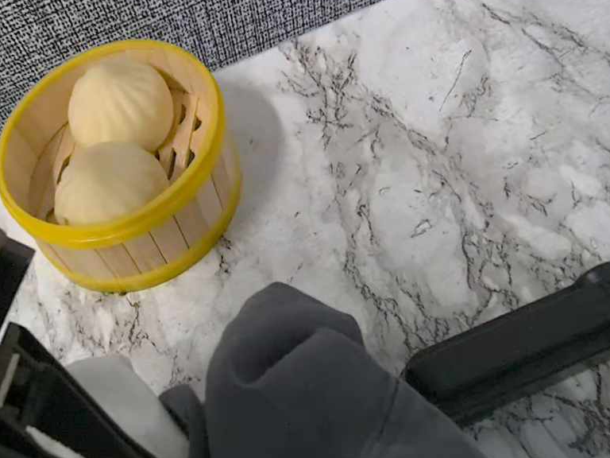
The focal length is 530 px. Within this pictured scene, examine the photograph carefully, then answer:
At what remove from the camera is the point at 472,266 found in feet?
1.149

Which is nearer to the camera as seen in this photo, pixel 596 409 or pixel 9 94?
pixel 596 409

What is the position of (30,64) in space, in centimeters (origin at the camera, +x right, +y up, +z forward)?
(-24.5, 13.4, 46.6)

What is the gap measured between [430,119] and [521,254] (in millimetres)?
120

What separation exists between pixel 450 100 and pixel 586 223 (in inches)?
5.08

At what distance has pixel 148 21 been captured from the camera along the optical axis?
48.8 centimetres

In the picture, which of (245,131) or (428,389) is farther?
(245,131)

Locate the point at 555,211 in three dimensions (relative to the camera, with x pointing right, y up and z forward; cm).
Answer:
(15.8, 0.8, 36.7)

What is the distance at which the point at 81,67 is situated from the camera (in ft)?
1.314

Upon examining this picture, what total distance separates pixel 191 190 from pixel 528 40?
290 mm

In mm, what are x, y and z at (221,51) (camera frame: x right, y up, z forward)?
(-85, 158, 538)

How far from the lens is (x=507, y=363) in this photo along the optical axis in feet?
0.904

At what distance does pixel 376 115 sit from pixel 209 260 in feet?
0.544

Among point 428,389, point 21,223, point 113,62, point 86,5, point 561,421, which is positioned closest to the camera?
point 428,389

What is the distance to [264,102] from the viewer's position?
446 millimetres

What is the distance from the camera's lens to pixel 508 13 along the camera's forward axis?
470 mm

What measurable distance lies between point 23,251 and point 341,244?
0.843ft

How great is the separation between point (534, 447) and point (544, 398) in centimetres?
2.6

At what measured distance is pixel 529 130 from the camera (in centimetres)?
40.5

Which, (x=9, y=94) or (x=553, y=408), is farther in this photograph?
(x=9, y=94)

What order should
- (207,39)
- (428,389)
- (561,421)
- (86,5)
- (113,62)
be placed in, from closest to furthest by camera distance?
(428,389), (561,421), (113,62), (86,5), (207,39)

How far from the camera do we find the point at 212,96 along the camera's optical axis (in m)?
0.360

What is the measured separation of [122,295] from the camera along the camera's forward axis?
360 millimetres
